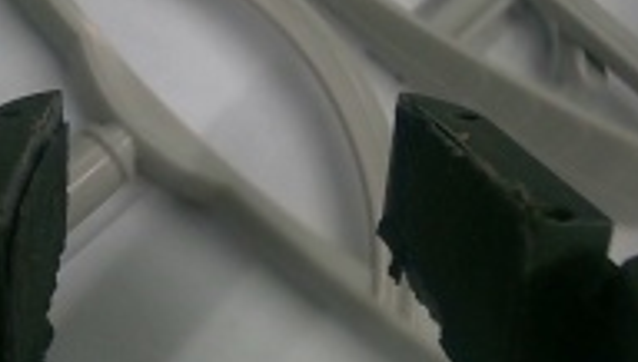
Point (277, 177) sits 0.16 meters from the camera.
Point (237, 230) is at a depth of 0.15 meters.
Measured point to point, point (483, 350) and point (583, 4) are 0.14 meters apart.
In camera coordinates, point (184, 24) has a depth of 0.16 meters.
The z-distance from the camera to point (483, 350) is 0.09 meters.
